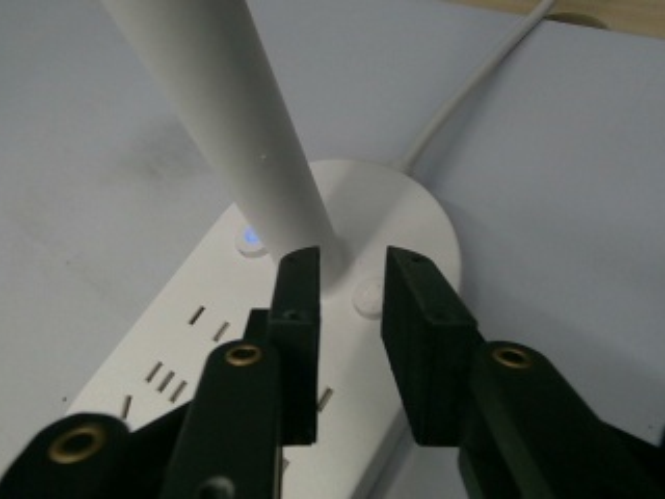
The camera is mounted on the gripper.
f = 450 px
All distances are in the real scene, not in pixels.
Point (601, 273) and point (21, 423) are 24.4 centimetres apart.
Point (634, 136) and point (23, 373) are 28.8 centimetres apart.
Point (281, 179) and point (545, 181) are 13.3 centimetres apart.
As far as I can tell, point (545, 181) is 19.3 centimetres from the camera.
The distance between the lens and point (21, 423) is 18.8 centimetres.
